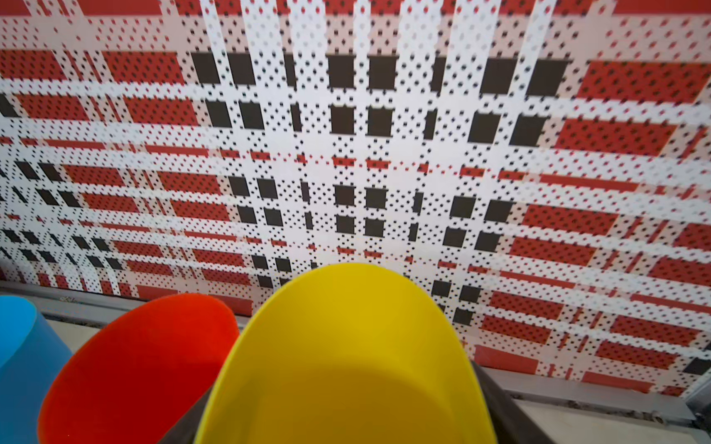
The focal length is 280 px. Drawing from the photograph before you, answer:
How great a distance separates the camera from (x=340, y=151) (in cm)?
23.6

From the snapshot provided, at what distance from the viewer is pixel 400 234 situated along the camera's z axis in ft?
0.896

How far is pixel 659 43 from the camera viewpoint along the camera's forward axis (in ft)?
0.552

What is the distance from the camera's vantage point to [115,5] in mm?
200

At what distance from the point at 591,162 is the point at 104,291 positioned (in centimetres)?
58.9

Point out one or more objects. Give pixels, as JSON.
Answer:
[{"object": "tilted yellow wine glass", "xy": [348, 372]}]

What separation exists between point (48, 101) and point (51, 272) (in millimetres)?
282

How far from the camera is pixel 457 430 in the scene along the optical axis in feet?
0.268

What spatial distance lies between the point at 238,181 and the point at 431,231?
191 millimetres

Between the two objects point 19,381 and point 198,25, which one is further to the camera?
point 198,25

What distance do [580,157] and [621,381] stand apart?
256mm

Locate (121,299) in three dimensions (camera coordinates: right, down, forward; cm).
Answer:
(-33.7, 10.4, 38.9)

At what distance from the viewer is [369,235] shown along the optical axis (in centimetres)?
28.0

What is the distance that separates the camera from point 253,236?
0.308 meters

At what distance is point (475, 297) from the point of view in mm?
298

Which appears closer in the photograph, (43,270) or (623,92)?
(623,92)

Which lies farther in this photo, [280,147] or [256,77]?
[280,147]

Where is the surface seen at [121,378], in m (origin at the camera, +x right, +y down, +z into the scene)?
(-0.140, 0.087, 0.160)
